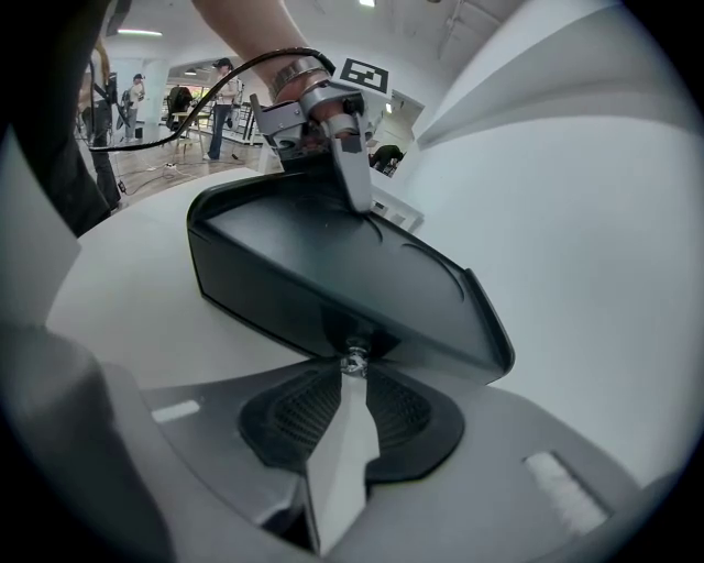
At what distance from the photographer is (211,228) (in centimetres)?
6.7

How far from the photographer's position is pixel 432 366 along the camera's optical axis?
103 mm

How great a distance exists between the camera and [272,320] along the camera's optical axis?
10.9 cm

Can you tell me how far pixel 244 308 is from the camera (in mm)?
109

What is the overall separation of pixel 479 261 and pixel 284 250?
17.14 inches

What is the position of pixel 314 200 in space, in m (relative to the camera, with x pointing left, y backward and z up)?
(0.035, -0.141, 0.070)

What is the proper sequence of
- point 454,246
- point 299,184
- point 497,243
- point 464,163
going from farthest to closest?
point 464,163 → point 454,246 → point 497,243 → point 299,184

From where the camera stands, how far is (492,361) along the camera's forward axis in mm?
90

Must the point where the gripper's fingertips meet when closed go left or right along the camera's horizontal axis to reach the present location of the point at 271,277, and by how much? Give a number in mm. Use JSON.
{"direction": "left", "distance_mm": 32}

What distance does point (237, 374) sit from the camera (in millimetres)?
84

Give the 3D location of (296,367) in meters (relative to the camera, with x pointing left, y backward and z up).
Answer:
(0.030, -0.081, -0.049)

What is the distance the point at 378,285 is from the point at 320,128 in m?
0.193

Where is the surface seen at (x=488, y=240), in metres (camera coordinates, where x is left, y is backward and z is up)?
(-0.337, -0.338, 0.092)

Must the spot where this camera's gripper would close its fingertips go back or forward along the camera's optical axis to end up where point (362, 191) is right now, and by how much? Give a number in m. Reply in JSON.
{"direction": "forward", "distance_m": 0.045}

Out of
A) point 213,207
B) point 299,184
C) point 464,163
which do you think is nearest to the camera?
point 213,207

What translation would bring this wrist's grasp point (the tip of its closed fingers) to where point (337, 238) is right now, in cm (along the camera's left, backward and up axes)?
(0.4, -0.5, 8.0)

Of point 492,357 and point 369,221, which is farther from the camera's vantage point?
point 369,221

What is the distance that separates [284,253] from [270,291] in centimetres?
3.2

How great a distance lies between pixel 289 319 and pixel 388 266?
7.7cm

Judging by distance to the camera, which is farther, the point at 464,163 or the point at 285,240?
the point at 464,163

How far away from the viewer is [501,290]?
25.7 centimetres

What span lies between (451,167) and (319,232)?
1082mm

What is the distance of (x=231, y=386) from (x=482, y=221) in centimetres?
57.1

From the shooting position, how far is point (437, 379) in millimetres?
68

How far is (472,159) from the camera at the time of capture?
22.55 inches

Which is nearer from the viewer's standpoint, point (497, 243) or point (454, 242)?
point (497, 243)

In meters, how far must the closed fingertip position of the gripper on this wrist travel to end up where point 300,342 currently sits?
0.033
